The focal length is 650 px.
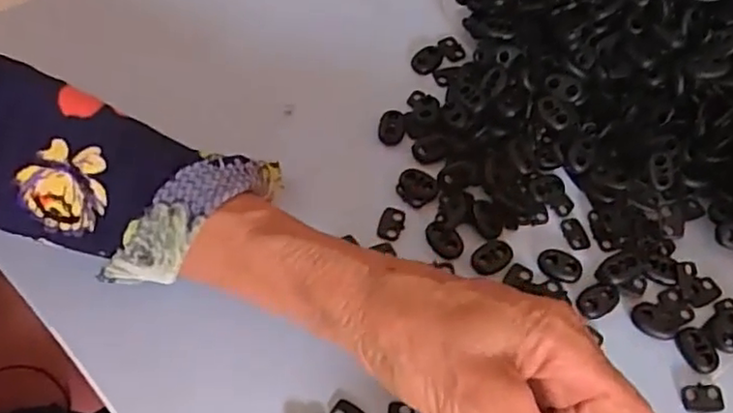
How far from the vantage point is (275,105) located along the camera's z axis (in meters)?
0.476

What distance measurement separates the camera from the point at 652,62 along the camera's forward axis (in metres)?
0.338

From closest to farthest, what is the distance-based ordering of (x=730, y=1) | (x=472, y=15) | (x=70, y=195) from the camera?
1. (x=70, y=195)
2. (x=730, y=1)
3. (x=472, y=15)

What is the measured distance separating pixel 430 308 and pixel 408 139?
155mm

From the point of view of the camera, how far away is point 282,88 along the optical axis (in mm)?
469

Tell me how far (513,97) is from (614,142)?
5.9 cm

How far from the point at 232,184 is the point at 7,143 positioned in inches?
3.58

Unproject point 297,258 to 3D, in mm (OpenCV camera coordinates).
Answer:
(-26, 19, 241)

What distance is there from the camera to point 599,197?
13.53 inches

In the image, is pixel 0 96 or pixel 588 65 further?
pixel 588 65

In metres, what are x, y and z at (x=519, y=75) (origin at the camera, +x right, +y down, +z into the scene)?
(0.086, -0.073, 0.361)

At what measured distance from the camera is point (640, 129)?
34.4 cm

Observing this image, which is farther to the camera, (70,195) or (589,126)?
(589,126)

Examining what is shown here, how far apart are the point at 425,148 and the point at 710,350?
0.172 metres

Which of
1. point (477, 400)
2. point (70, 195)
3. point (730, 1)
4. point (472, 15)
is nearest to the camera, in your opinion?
point (477, 400)

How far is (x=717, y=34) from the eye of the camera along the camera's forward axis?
33.2cm

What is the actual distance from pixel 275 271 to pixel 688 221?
0.219 m

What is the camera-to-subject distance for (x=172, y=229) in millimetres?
254

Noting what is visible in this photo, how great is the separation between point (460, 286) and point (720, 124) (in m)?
0.189

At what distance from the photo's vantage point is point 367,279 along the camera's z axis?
0.764 ft

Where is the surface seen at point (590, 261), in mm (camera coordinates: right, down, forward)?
(114, 28, 329)

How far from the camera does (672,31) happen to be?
341 mm

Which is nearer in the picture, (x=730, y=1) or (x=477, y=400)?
(x=477, y=400)
